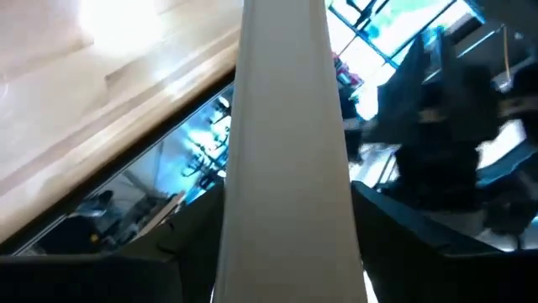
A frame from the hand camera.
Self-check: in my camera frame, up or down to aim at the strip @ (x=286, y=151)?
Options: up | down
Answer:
up
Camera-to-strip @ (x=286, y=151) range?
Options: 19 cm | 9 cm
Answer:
9 cm
